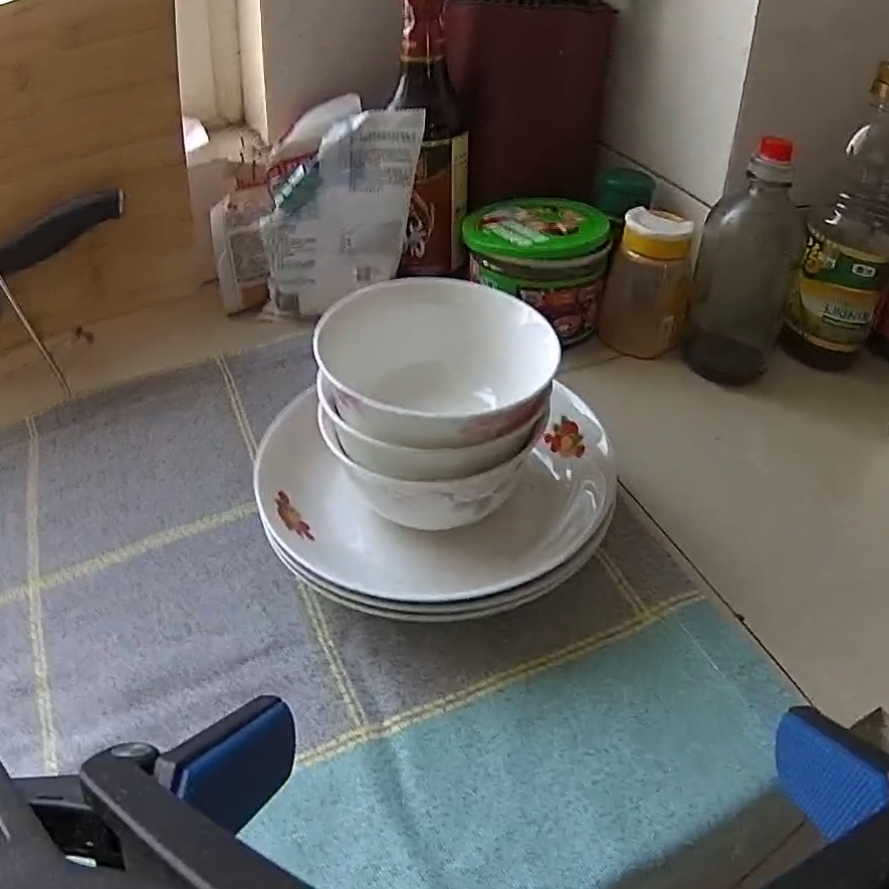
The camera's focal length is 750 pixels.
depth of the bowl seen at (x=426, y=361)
about 36.1 cm

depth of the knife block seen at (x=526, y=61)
about 46.2 cm

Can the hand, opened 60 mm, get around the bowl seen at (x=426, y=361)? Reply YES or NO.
NO

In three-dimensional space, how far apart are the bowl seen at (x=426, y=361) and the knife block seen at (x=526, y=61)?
about 27.8 cm

